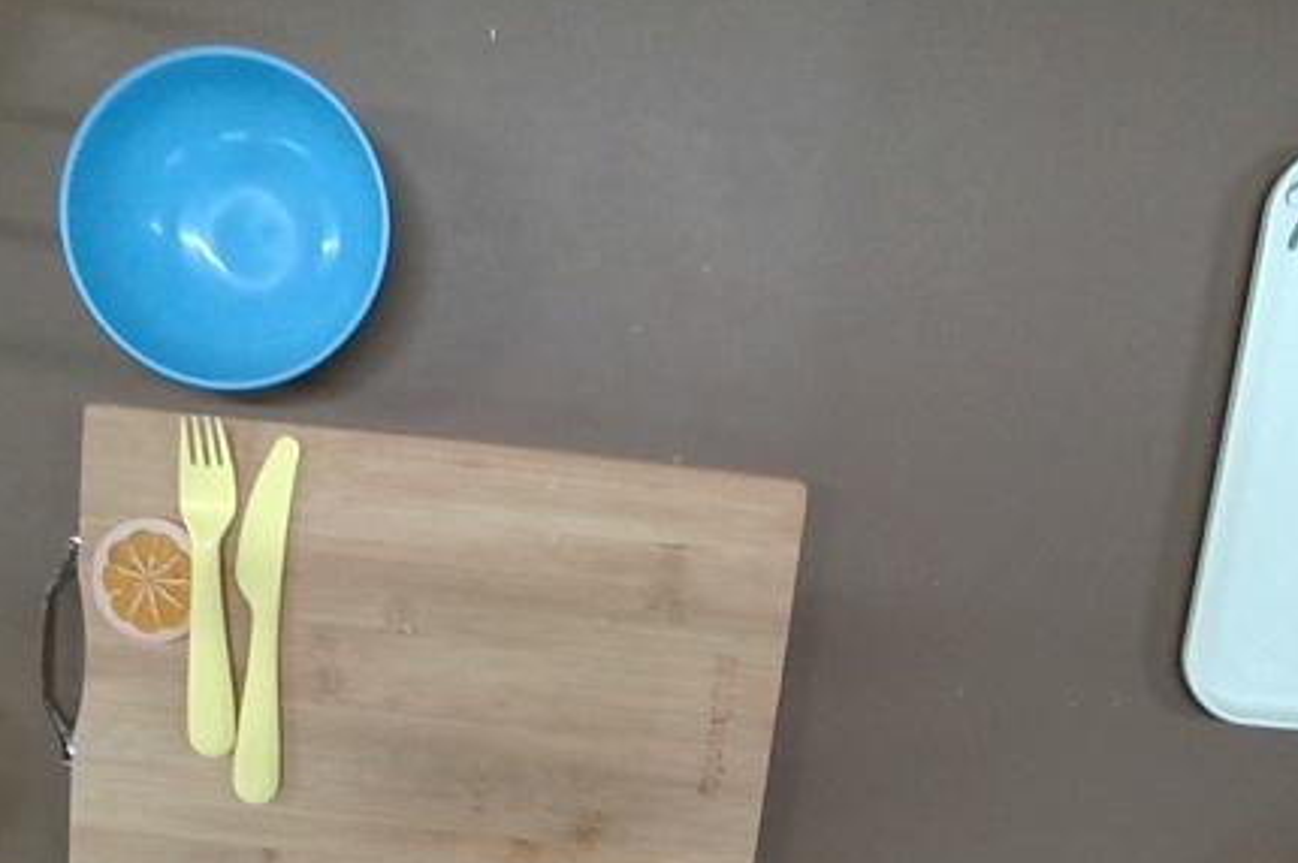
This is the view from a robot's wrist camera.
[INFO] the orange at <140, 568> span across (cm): 4.6
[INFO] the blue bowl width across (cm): 13.3
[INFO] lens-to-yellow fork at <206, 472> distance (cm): 52.8
